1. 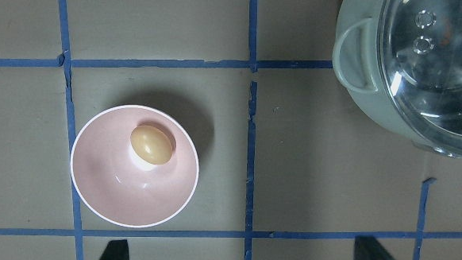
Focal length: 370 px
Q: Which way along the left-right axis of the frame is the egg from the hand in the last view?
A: Left.
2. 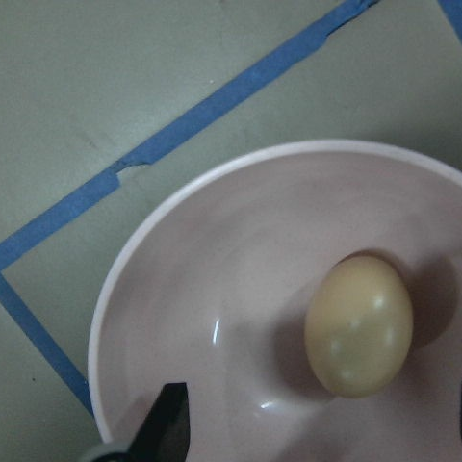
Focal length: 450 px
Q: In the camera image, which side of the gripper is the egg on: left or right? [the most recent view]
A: Right.
